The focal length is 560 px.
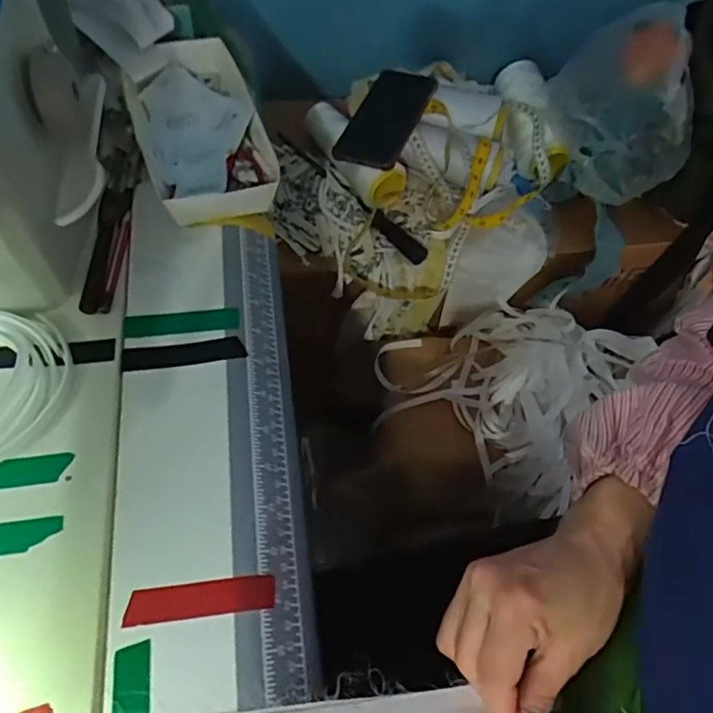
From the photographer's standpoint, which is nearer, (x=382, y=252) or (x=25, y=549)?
(x=25, y=549)

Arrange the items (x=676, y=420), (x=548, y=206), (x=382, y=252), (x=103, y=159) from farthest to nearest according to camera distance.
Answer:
(x=548, y=206) > (x=382, y=252) > (x=103, y=159) > (x=676, y=420)

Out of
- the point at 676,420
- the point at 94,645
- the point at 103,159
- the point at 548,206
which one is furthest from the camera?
the point at 548,206

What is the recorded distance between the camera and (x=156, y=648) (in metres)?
0.280

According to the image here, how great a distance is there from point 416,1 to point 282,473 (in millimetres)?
628

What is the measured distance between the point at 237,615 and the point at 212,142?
363 millimetres

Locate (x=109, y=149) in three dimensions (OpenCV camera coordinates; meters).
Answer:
(-0.206, -0.173, 0.466)

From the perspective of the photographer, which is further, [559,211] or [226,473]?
[559,211]

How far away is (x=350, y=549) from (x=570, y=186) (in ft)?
2.282

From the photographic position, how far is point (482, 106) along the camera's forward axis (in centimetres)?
72.9

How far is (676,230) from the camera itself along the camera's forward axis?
2.369ft

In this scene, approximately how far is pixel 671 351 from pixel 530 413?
0.265 m

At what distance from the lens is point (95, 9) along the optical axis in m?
0.461

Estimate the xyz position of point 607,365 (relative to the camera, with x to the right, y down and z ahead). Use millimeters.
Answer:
(324, 11, 715)

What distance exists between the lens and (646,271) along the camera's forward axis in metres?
0.744

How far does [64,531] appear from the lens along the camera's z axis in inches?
12.17

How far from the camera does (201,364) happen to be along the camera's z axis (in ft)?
1.202

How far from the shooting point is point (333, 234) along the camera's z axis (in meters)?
0.663

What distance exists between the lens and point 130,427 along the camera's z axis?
0.342m

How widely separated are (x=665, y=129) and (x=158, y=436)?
1.970ft

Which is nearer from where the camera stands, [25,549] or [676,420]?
[25,549]

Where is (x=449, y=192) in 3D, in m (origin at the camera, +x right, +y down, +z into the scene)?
(0.117, -0.206, 0.699)

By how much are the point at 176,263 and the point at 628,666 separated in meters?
0.382
